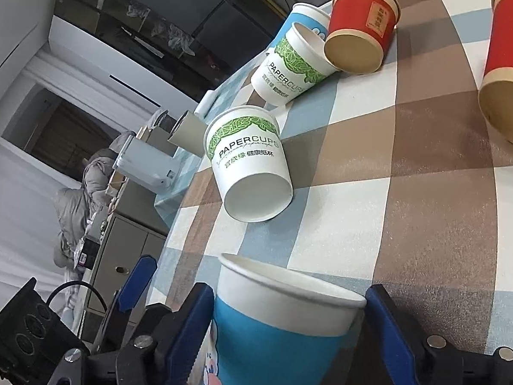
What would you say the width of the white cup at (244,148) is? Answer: roughly 5.5 cm
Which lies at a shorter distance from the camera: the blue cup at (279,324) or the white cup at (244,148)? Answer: the blue cup
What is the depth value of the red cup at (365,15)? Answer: roughly 16.9 cm
